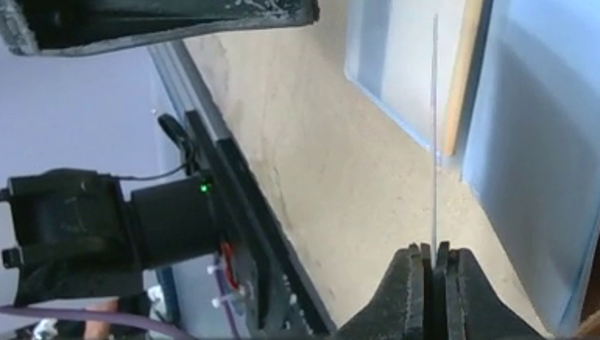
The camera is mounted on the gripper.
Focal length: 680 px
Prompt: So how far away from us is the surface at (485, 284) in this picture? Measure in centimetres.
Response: 10.2 centimetres

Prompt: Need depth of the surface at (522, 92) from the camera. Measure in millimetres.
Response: 146 millimetres

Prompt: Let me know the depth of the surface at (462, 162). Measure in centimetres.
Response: 18.3 centimetres

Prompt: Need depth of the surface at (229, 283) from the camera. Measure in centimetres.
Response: 55.2 centimetres

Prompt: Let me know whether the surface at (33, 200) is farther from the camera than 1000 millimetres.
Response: no

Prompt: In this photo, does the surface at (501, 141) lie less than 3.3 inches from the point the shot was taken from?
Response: no

